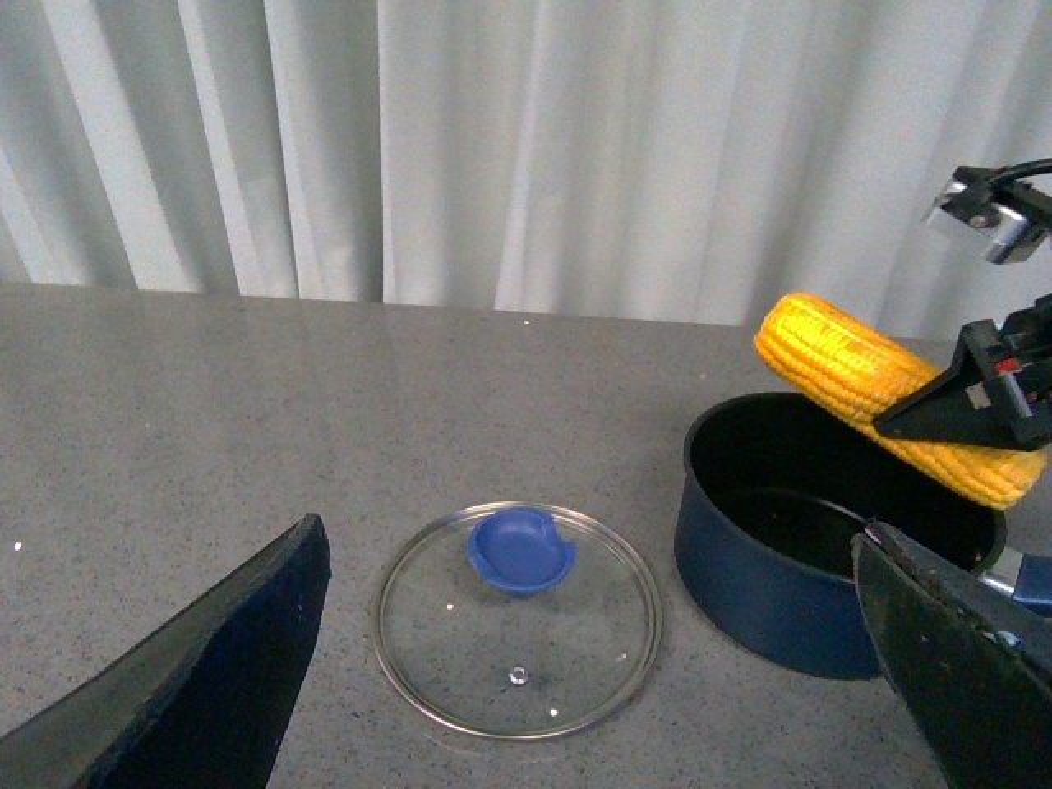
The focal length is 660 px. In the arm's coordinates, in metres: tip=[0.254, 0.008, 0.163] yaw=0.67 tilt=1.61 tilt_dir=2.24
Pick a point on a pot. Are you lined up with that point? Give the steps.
Pot: pixel (771, 574)
Going straight down, the gripper lands: below the image
Error right in the image ≈ 0.121 m
Error up in the image ≈ 0.168 m
Image right, in the arm's axes = (cos(yaw), sin(yaw)) = (cos(0.67), sin(0.67)) = (0.784, 0.621)
Image up, in the arm's axes = (-sin(yaw), cos(yaw)) = (-0.621, 0.784)
Move = error right × image right + error up × image up = 0.121 × (0.784, 0.621) + 0.168 × (-0.621, 0.784) = (-0.009, 0.207) m
Target = tip + move = (0.254, 0.008) + (-0.009, 0.207) = (0.245, 0.215) m
Distance to move = √((-0.009)² + 0.207²) = 0.207 m
Lined up (within 0.02 m)? 0.207 ≥ 0.02, so no
